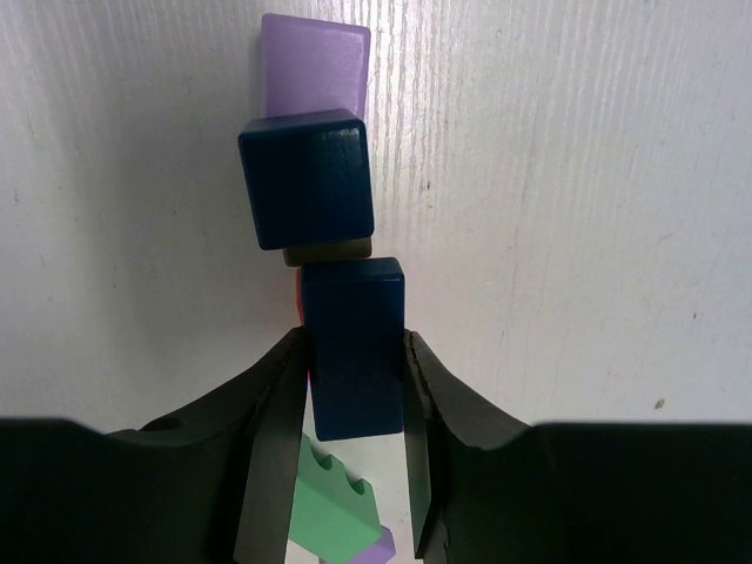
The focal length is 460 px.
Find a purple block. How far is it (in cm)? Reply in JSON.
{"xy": [314, 61], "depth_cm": 12.5}
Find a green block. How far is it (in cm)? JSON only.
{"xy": [335, 516], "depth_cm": 20.4}
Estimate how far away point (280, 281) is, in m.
0.184
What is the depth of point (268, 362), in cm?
11.1
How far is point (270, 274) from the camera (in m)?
0.182
